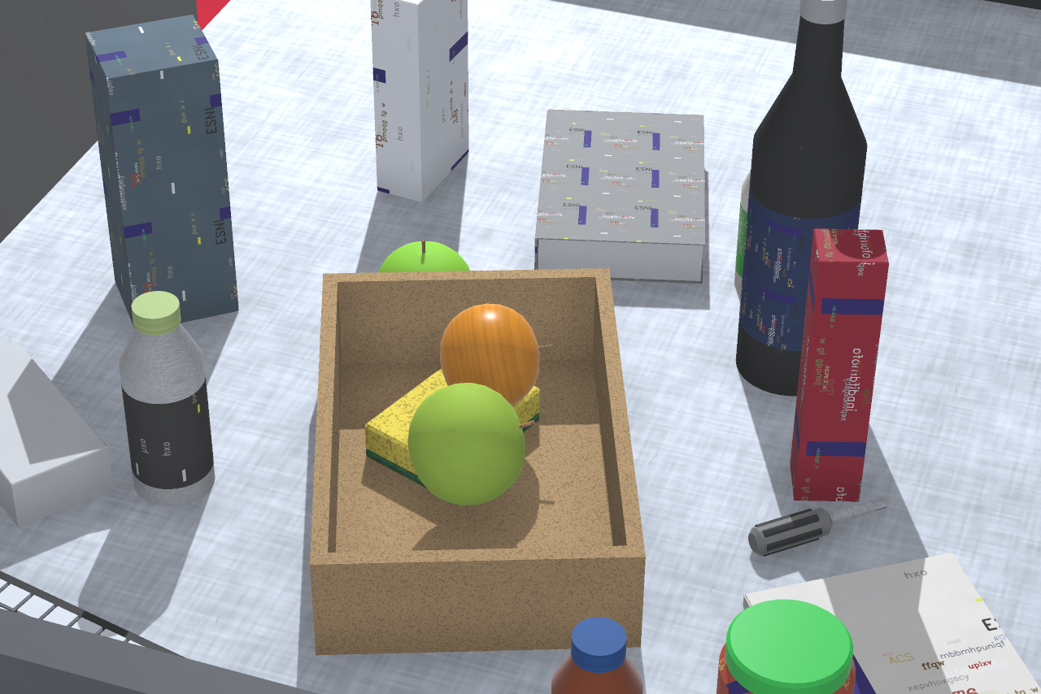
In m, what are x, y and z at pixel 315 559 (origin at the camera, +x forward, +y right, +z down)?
(1.377, -0.122, 0.127)

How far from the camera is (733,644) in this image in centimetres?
124.1

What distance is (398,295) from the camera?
5.295 ft

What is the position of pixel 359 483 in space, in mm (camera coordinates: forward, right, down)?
(1544, -108, 91)

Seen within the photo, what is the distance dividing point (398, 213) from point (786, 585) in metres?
0.499

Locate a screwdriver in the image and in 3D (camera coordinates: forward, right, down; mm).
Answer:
[804, 527], at (1491, 183, 116)

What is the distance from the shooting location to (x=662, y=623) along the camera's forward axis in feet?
4.734

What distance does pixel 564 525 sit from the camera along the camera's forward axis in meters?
1.512

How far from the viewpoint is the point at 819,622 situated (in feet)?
4.117

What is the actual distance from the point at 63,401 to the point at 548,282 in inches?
13.45

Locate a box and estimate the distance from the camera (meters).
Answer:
[838, 363], 1.467 meters

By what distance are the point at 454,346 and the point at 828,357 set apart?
246mm

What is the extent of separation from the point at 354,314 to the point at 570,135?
0.987 feet

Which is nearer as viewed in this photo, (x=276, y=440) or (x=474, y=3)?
(x=276, y=440)

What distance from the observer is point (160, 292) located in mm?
1473

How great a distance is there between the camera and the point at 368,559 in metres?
1.377

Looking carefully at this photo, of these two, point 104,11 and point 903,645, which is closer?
point 903,645

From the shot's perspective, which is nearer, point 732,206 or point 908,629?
point 908,629

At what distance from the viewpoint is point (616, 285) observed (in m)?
1.733
